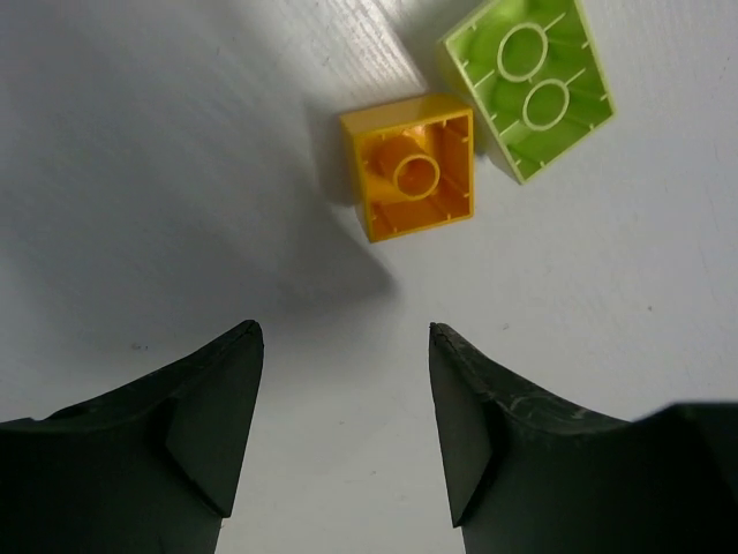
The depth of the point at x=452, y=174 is 13.3 cm.
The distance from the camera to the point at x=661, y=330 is 22.2 cm.
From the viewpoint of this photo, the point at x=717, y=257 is 20.1 cm away.
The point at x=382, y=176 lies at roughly 13.6 cm from the camera.
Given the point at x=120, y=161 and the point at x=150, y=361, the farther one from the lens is the point at x=150, y=361.
